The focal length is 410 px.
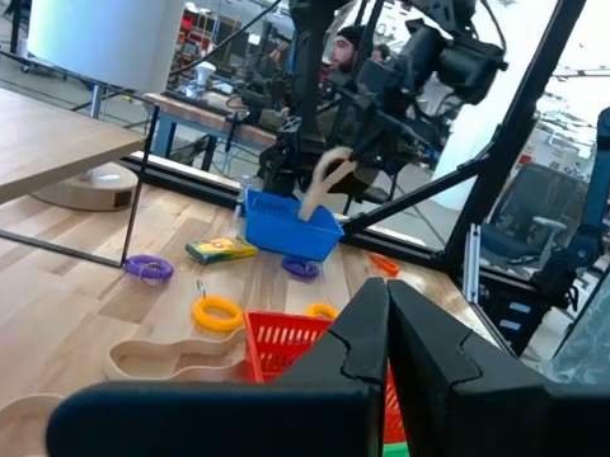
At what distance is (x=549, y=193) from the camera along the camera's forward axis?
248.0 cm

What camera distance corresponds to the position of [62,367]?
32.0 centimetres

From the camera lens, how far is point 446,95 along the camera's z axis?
525 mm

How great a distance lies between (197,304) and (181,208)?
0.882ft

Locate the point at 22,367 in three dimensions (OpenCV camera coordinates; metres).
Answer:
(-0.199, 0.099, 0.309)

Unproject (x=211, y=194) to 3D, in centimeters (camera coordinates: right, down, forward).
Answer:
(-15.7, -5.7, 72.1)

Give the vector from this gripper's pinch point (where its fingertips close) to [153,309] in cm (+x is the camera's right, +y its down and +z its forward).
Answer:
(-16.7, 5.9, 30.7)

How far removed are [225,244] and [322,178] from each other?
0.18 m

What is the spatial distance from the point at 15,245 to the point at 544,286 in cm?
89.6

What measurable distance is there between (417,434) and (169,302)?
392mm

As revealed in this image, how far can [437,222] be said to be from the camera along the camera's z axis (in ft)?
2.69

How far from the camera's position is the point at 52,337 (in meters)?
0.34

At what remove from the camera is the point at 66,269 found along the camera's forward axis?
16.91 inches

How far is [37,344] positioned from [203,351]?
0.12 metres

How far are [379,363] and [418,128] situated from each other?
1.843ft

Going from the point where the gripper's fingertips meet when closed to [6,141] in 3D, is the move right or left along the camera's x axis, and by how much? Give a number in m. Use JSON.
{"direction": "left", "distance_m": 0.209}

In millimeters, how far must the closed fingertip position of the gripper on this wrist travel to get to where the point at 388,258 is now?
671

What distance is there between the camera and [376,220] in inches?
29.64

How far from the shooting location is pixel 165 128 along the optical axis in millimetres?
1692

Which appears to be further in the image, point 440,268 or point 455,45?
point 440,268

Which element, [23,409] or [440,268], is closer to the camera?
[23,409]

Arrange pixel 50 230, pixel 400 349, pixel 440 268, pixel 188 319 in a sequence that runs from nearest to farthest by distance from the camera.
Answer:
pixel 400 349
pixel 188 319
pixel 50 230
pixel 440 268

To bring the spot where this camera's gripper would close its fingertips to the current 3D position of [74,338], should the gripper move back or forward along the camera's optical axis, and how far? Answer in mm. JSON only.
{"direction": "forward", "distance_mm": 243}

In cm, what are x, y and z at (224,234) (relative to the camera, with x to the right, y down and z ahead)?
(-11.7, 0.8, 62.3)

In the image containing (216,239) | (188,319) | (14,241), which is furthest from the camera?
(216,239)

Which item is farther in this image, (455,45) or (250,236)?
(250,236)

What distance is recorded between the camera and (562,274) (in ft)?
2.65
